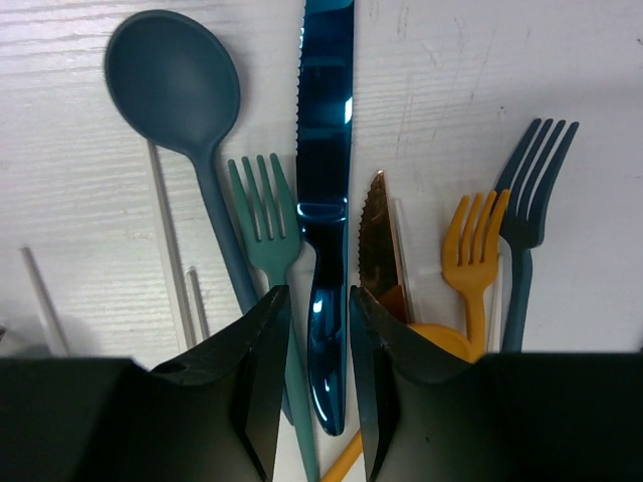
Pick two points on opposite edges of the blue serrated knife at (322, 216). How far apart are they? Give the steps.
Real span ≈ 1.8 cm
Opposite edges: (299, 216), (346, 217)
Apparent span = √((346 - 299)² + (217 - 216)²) = 47 px
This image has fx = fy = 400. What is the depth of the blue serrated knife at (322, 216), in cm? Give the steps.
Distance from the camera = focal length × real span / apparent span = 400 × 1.8 / 47 = 15.3 cm
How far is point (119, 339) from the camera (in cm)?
17.0
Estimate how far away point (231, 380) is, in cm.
6.2
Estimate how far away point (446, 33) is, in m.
0.135
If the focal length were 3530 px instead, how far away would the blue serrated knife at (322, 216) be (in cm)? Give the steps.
Distance from the camera = focal length × real span / apparent span = 3530 × 1.8 / 47 = 135.2 cm
